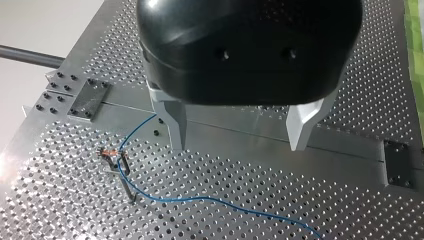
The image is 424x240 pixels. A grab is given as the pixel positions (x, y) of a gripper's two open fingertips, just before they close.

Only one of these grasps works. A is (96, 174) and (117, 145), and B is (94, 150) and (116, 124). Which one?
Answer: A

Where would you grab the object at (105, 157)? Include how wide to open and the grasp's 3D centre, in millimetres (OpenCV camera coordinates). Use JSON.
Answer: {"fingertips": [[90, 162], [141, 158]], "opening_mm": 67, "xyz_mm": [-134, 42, 412]}

